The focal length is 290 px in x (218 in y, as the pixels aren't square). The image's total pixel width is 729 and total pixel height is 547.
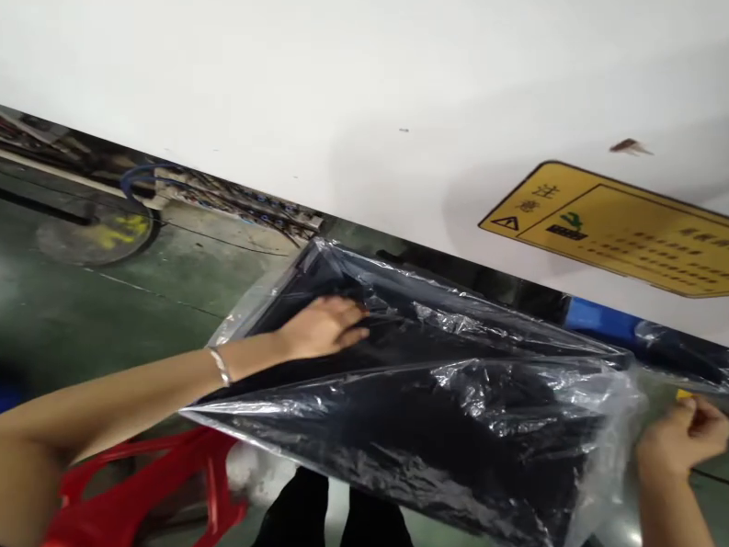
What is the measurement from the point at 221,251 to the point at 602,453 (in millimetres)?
1292

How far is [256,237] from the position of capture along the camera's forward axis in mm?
1223

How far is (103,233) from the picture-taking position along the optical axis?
1203 millimetres

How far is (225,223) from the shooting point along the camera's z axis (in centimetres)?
125.3

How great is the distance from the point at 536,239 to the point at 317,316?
307 millimetres

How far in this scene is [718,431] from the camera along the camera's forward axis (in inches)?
11.92

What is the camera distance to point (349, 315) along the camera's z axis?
1.345 feet

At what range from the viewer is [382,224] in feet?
0.787

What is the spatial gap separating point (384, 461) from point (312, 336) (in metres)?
0.245

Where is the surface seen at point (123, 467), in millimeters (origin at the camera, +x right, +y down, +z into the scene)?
(-792, 856, 1068)

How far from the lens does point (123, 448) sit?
39.13 inches

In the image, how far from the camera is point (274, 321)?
0.458 meters

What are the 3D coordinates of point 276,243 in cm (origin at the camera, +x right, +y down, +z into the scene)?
(-35.0, -16.1, 121.9)

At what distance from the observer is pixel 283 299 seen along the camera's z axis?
0.455 meters

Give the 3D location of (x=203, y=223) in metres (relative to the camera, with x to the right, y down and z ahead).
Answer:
(-0.640, -0.266, 1.250)
